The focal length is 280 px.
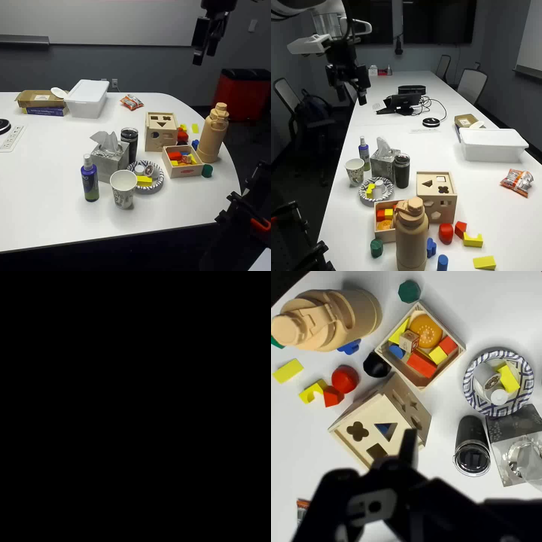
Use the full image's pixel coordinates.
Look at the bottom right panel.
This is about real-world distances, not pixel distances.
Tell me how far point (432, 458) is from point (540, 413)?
0.956 ft

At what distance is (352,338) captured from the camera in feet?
1.638

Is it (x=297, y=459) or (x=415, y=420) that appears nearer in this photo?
(x=415, y=420)

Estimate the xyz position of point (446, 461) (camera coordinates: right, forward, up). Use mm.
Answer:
(105, 716, -144)

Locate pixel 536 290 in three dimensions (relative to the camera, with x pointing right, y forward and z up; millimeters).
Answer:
(257, 523, 230)

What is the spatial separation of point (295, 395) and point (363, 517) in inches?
26.14

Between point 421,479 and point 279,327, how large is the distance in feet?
1.164

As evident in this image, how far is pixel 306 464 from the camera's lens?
80.8 cm

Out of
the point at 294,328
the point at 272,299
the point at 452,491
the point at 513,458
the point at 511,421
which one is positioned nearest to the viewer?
the point at 452,491

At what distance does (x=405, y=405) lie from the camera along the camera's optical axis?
1.909ft

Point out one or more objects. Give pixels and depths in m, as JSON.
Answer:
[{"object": "coffee pod", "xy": [487, 375], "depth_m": 0.552}, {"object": "black tumbler", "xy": [472, 445], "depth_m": 0.522}, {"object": "blue-and-white patterned plate", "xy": [472, 393], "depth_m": 0.607}, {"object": "wooden box", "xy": [373, 419], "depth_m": 0.561}]

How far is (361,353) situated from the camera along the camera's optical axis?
0.649 metres

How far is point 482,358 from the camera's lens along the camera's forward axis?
55.9cm

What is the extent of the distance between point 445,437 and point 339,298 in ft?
1.300

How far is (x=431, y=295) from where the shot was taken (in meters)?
0.567

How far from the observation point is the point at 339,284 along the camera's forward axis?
596mm

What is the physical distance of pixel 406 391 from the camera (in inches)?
24.93

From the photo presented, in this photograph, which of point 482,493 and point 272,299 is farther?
point 272,299
